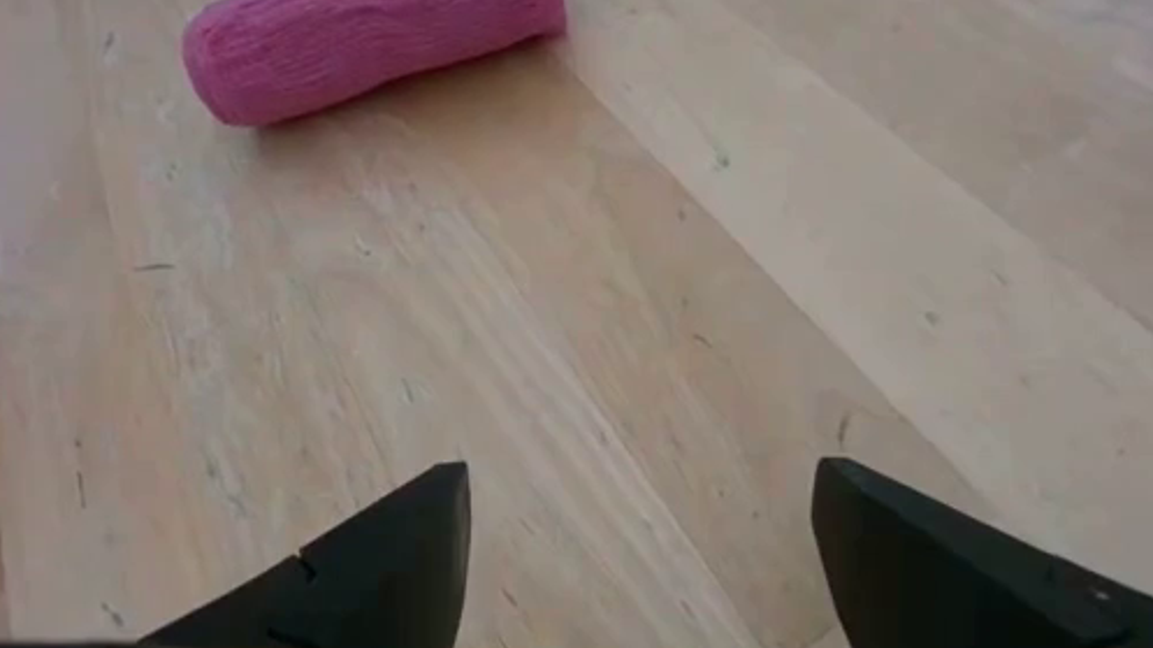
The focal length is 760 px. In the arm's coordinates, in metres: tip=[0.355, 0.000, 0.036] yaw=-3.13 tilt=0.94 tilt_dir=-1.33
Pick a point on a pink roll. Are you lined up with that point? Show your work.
Pink roll: pixel (374, 31)
Spot straight below the gripper: (675, 567)
Error right in the picture ≈ -0.063 m
Error up in the picture ≈ 0.140 m
Picture right, in the arm's axes = (cos(yaw), sin(yaw)) = (cos(-3.13), sin(-3.13)) = (-1.000, -0.012)
Picture up, in the arm's axes = (-sin(yaw), cos(yaw)) = (0.012, -1.000)
Move = error right · picture right + error up · picture up = -0.063 · (-1.000, -0.012) + 0.140 · (0.012, -1.000) = (0.065, -0.139) m
Goal = tip + move = (0.355, 0.000) + (0.065, -0.139) = (0.420, -0.139) m
Length of the move = √(0.065² + (-0.139)²) = 0.153 m
Lined up (within 0.02 m)? 0.153 ≥ 0.02, so no
